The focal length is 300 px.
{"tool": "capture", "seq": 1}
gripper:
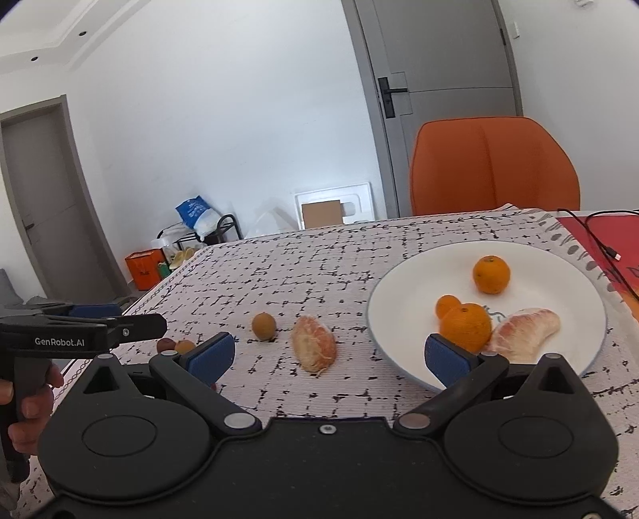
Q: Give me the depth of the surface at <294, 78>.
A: 1.47m from the camera.
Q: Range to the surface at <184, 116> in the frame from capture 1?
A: That's 1.69m.
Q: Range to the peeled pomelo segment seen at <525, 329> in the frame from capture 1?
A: About 0.19m.
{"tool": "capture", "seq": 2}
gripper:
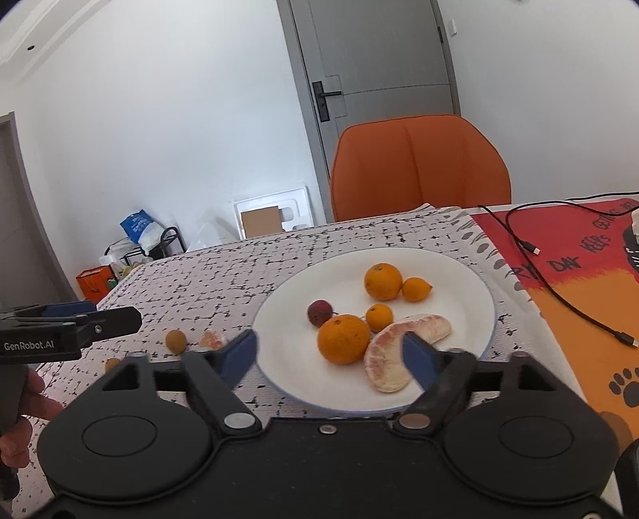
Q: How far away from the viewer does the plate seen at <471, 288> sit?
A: Roughly 0.24m from the viewpoint.
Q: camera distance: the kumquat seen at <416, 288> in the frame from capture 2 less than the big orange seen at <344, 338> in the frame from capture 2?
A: No.
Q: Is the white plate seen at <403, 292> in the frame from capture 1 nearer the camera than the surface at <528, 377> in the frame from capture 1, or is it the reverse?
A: The surface at <528, 377> in the frame from capture 1 is closer.
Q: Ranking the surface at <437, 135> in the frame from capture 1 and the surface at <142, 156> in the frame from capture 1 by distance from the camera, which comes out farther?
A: the surface at <142, 156> in the frame from capture 1
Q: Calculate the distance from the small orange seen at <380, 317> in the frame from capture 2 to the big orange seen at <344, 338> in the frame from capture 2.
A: 0.04m or so.
